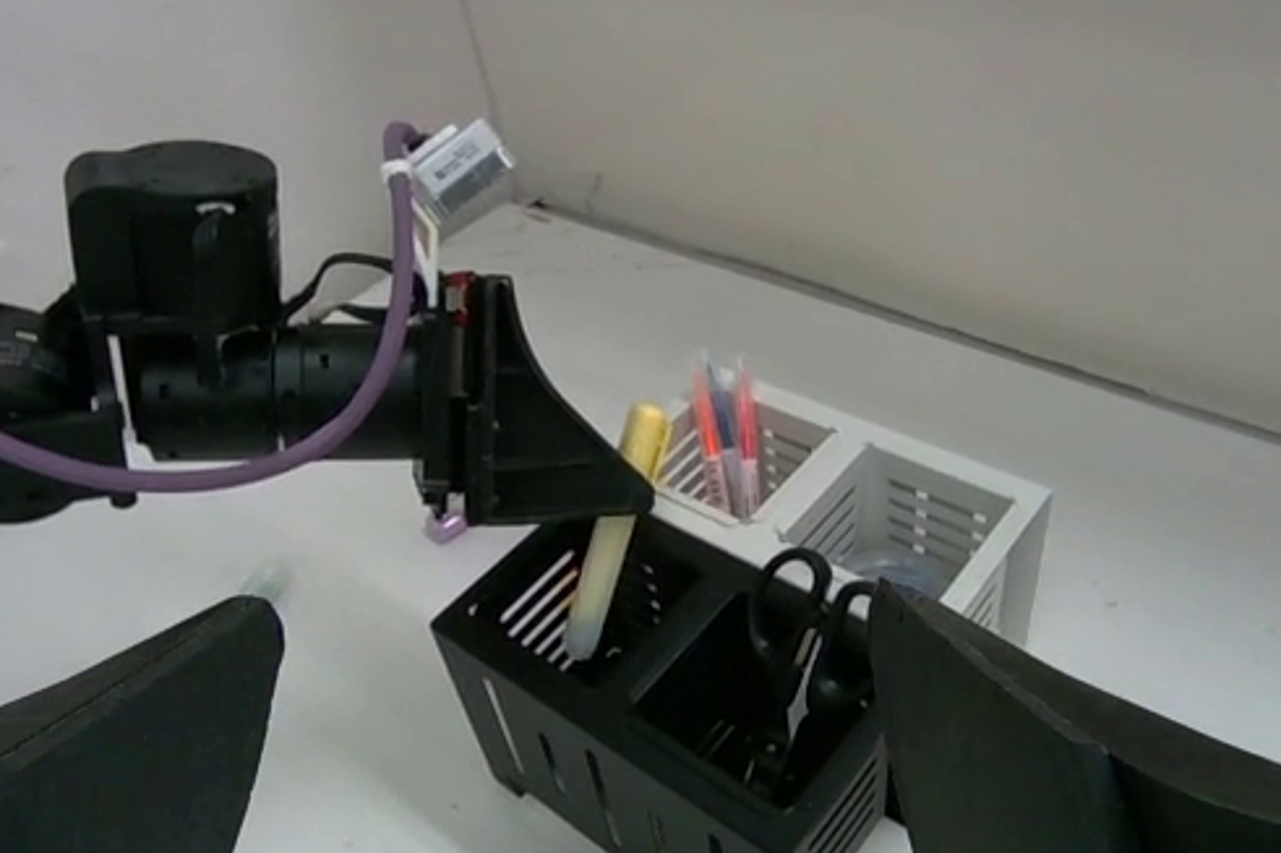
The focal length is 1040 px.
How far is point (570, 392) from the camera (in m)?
0.77
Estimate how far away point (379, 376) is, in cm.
36.6
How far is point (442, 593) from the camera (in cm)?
64.3
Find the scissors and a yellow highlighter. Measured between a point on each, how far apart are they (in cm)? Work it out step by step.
Scissors: pixel (815, 692), depth ≈ 40.6 cm
Yellow highlighter: pixel (645, 434), depth ≈ 45.0 cm
Difference across the image ≈ 12.2 cm
Depth difference = 45.0 - 40.6 = 4.4 cm
Straight-line distance = √(difference across the image² + depth difference²) = √(12.2² + 4.4²) = 13.0 cm
